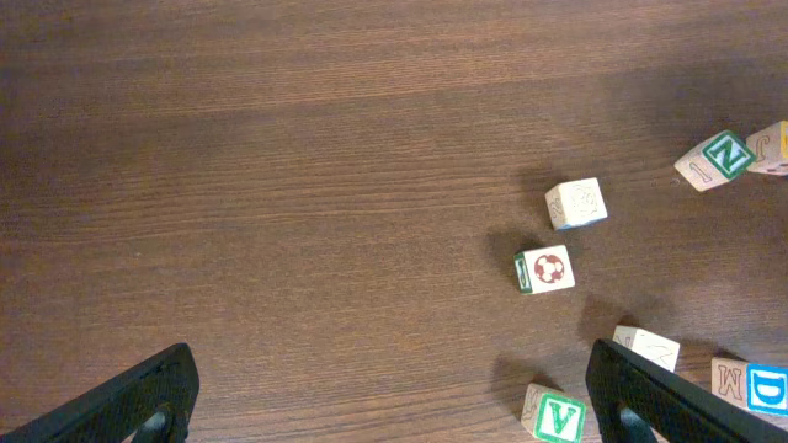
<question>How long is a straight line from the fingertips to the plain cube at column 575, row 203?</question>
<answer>About 9.4 inches.</answer>
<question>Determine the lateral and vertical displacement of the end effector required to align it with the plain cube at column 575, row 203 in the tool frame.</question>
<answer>Right by 5.2 inches and down by 1.7 inches.</answer>
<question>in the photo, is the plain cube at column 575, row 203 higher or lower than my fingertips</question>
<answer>Higher.</answer>
